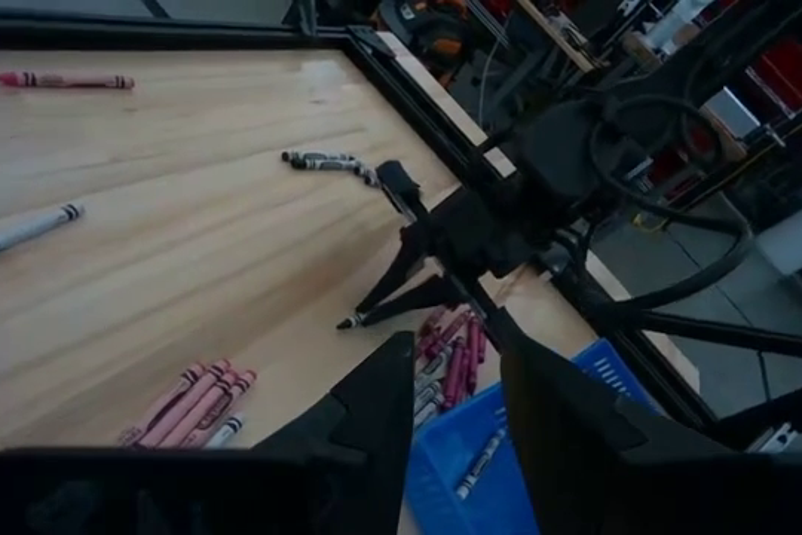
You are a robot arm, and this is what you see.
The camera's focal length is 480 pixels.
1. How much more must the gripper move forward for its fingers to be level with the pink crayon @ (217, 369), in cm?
16.1 cm
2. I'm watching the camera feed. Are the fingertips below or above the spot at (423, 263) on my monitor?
below
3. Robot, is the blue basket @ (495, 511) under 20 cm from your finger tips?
no
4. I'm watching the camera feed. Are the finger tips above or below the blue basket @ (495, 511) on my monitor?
above
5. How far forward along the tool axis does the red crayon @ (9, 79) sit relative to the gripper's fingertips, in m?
0.252 m
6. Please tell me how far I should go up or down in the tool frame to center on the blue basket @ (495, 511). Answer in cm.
down: 24.2 cm
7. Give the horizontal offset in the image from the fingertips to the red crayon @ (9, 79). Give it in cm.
left: 28.9 cm
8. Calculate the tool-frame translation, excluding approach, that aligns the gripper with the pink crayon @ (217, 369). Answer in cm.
left: 13.4 cm; down: 10.2 cm
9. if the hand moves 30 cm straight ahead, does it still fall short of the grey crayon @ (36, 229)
no
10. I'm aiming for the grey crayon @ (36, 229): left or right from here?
left
